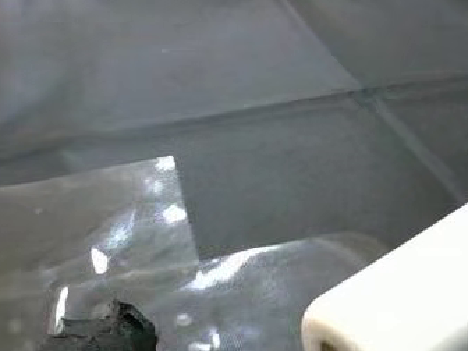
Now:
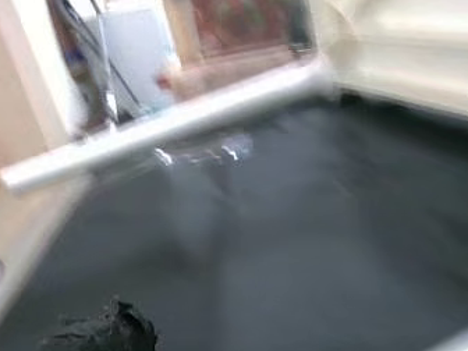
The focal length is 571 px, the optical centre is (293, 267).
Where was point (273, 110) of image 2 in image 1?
out of view
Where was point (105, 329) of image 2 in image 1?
on the gripper
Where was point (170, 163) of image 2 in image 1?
out of view
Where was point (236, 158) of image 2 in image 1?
out of view
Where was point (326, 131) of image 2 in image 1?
out of view
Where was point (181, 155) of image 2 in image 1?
out of view
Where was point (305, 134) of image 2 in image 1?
out of view
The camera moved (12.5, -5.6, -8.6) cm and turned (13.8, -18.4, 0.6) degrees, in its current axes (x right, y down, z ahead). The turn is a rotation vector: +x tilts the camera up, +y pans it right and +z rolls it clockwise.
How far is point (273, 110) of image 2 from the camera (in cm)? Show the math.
Same point in image 1: out of view, so can't triangulate
Depth ≈ 63.9 cm
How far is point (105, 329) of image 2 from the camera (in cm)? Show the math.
Same point in image 1: it moves with the camera, so can't triangulate
Depth ≈ 8.7 cm
